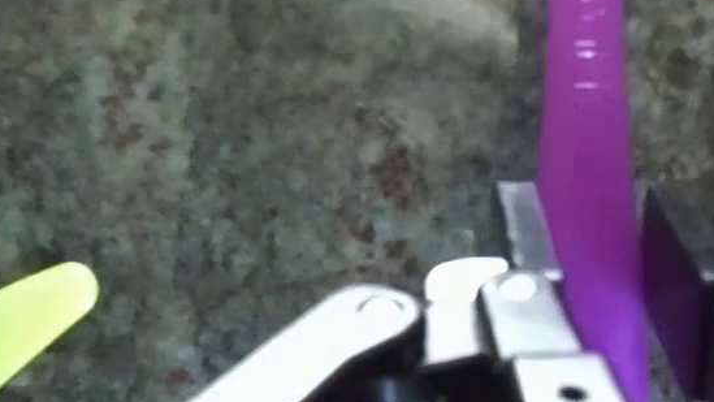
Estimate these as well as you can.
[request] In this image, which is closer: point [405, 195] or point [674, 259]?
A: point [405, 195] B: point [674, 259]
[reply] B
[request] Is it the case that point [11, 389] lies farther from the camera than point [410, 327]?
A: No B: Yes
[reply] B
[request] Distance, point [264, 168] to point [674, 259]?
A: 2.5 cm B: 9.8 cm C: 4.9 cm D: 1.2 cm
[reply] B
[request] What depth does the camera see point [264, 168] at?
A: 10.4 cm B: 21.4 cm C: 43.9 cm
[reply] B
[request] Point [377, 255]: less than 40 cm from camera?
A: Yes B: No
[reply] A
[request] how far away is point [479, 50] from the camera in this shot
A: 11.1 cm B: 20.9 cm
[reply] B
